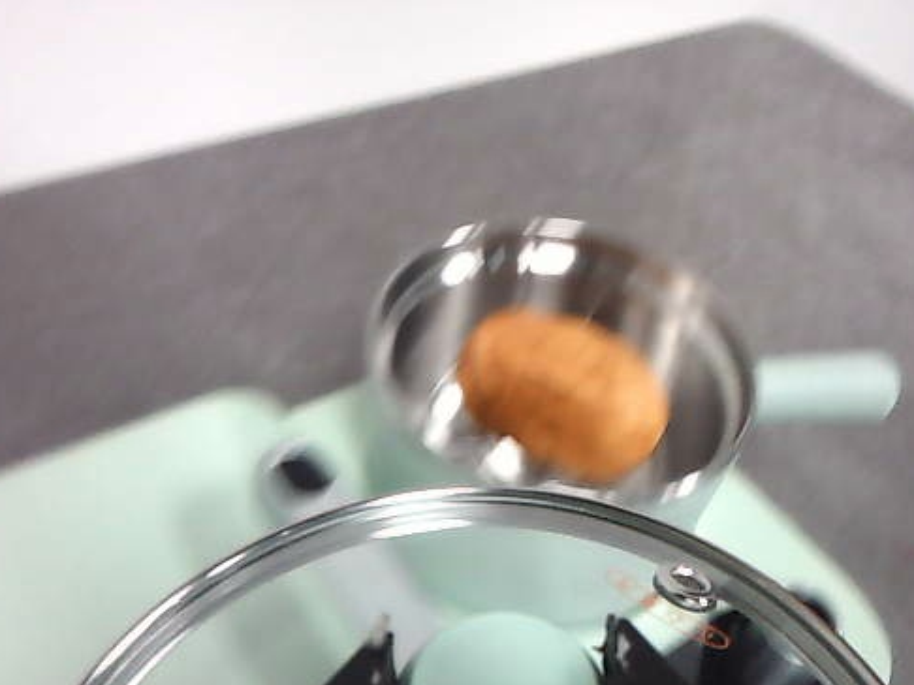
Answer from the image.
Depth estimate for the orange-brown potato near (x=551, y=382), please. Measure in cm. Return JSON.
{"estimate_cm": 33.0}
